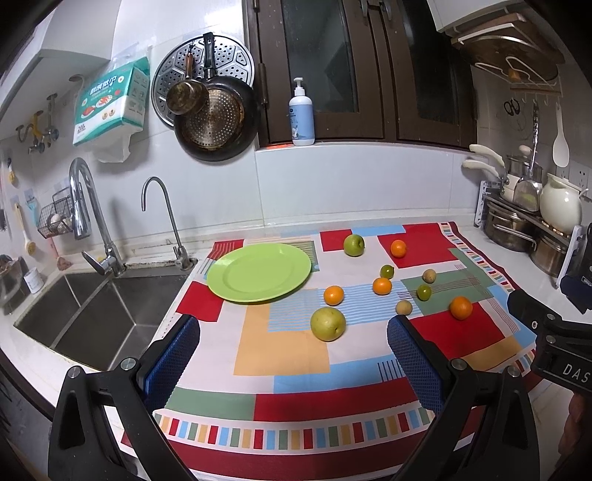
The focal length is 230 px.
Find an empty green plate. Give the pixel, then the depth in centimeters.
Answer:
(259, 273), 48.2 centimeters

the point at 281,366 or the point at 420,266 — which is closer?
the point at 281,366

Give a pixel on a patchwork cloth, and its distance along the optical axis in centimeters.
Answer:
[296,370], 26.8 centimeters

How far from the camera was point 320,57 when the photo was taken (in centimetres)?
47.2

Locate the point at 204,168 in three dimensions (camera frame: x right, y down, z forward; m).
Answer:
(-0.237, -0.220, 0.548)

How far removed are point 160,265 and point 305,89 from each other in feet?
2.16

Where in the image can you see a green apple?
[354,245]

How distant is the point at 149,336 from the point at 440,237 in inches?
36.77

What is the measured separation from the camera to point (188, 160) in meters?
0.53

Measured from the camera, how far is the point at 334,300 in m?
0.37

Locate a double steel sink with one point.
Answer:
(93, 315)

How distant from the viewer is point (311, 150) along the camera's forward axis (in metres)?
0.54

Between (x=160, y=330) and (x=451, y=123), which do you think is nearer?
(x=160, y=330)

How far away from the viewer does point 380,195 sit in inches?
23.45

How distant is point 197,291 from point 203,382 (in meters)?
0.20

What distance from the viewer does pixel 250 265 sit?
1.666 ft

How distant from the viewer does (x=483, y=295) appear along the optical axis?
1.075 feet

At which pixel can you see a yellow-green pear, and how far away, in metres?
[328, 323], 0.293 metres

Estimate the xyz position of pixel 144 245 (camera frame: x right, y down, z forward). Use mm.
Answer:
(-490, -19, 633)

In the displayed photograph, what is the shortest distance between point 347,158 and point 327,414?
0.55 m

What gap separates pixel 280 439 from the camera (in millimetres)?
183

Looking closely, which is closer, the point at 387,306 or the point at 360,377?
the point at 360,377
